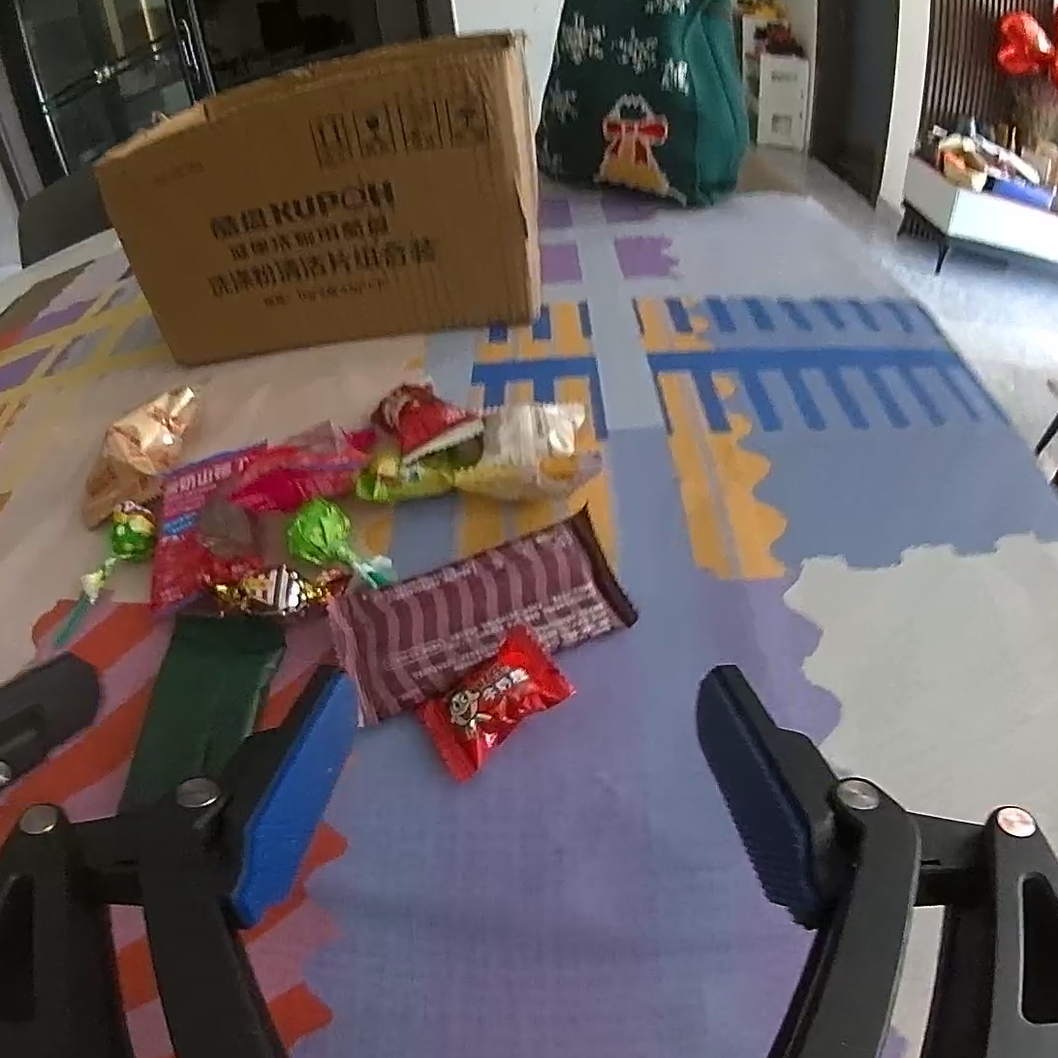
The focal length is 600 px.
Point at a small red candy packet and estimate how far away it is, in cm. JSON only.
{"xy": [494, 700], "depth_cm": 16.0}
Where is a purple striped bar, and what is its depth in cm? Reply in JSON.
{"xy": [479, 608], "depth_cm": 18.5}
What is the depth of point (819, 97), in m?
2.447
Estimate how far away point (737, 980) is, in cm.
11.1
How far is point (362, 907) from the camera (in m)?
0.134
